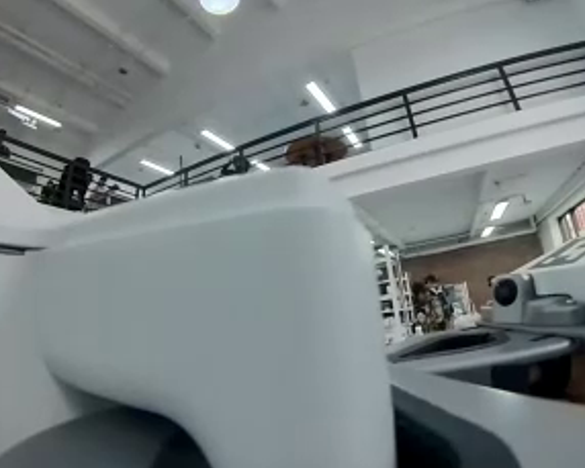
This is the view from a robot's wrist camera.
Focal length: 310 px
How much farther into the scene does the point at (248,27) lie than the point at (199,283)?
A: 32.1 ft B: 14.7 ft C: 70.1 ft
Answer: B: 14.7 ft
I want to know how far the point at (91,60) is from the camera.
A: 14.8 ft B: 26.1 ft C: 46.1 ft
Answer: A: 14.8 ft
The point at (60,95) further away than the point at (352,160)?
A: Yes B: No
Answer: A: Yes
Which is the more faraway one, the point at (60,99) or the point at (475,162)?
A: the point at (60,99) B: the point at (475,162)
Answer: A: the point at (60,99)
